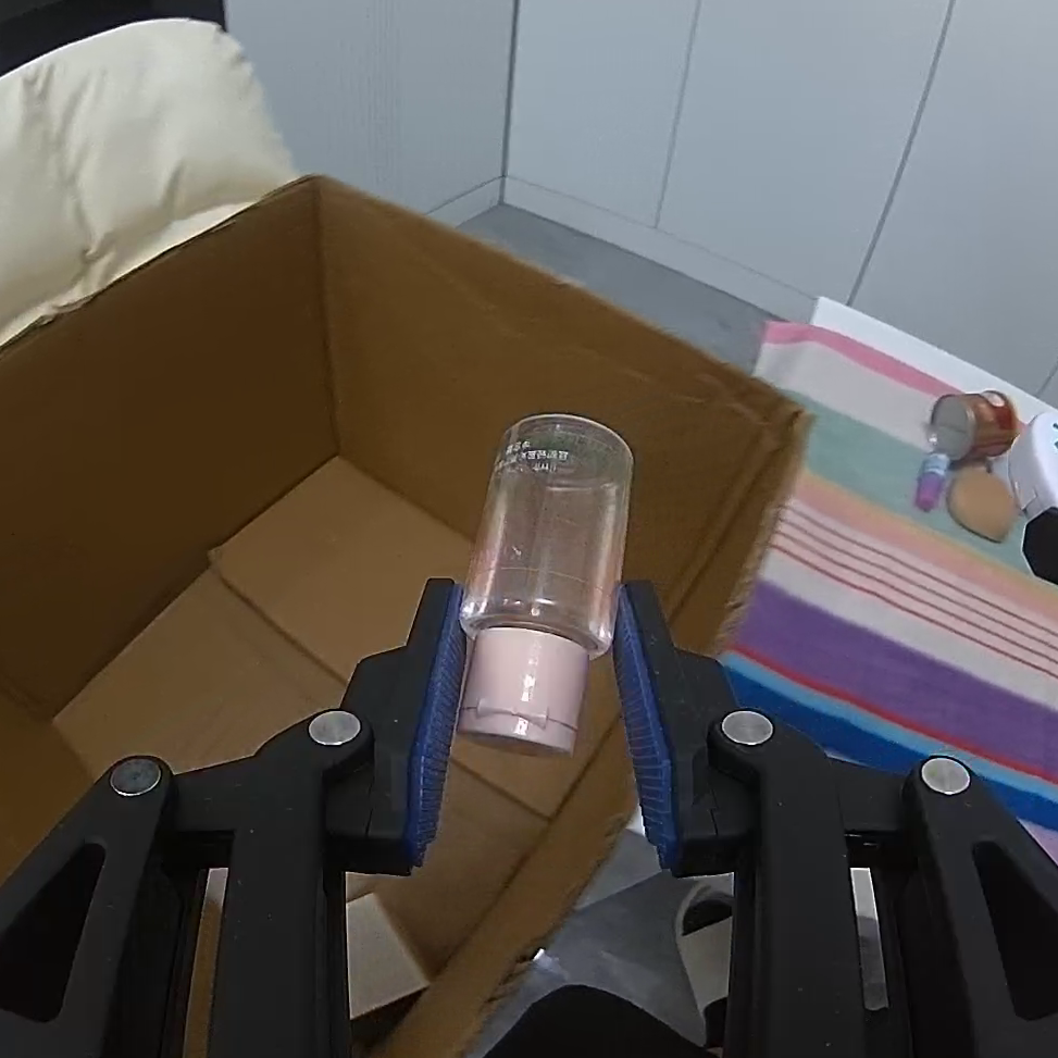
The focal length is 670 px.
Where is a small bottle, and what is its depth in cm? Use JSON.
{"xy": [546, 563], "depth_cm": 11.3}
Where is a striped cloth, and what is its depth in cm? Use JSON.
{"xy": [896, 637], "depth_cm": 35.6}
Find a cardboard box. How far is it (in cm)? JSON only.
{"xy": [153, 530], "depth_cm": 32.8}
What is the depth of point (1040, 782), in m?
0.281
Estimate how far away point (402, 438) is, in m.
0.412
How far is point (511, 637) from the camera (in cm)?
10.8
